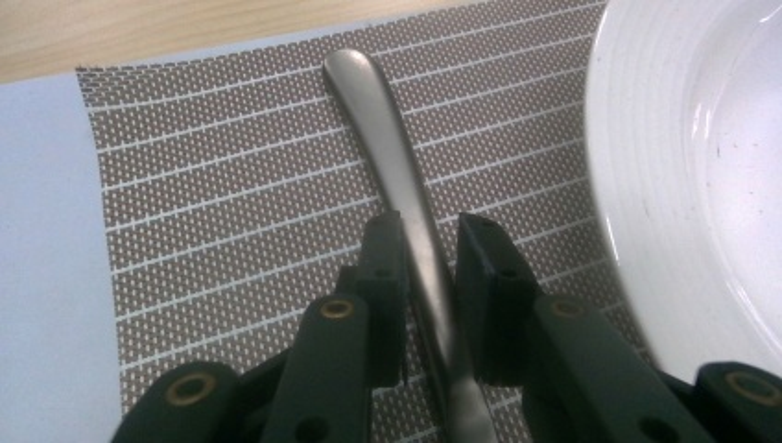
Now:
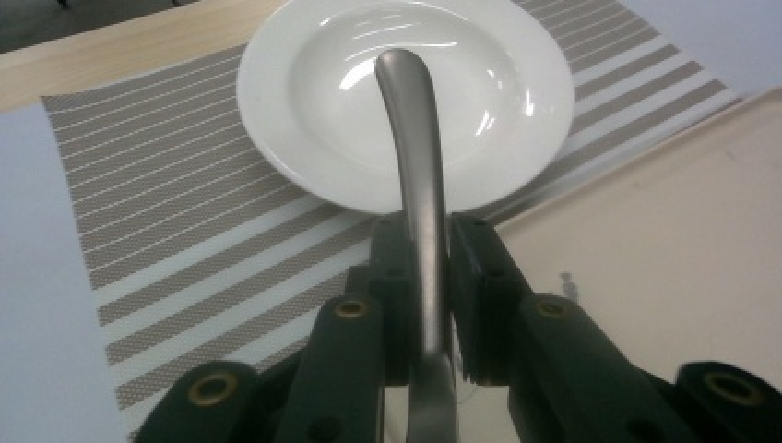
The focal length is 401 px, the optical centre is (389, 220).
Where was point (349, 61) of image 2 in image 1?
[761, 93]
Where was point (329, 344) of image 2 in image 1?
on the gripper
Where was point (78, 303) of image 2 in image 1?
out of view
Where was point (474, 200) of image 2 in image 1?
out of view
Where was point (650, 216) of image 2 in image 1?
out of view
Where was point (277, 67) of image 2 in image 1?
[663, 104]
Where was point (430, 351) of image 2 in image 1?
on the gripper
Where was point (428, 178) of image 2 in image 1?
moved
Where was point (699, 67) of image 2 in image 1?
out of view
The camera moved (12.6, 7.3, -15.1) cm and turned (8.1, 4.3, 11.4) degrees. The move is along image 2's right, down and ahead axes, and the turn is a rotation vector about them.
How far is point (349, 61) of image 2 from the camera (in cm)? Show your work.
In image 1: (761, 93)
Lens distortion: small
Corrected for the turn = (761, 93) rotated by (-8.1, -4.3, -11.4) degrees = (671, 98)
Parallax in x = 671 − 349 = 322 px
Pixels from centre = 671 − 389 = 282 px
Depth = (focal length × move right − pixels from centre × move ahead) ÷ parallax = (401 × 12.6 − 282 × (-15.1)) ÷ 322 = (5052.6 − (-4258.2)) ÷ 322 = 9310.8 ÷ 322 = 28.9 cm
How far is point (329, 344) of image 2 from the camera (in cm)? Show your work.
In image 1: it moves with the camera, so can't triangulate
Depth ≈ 6.2 cm
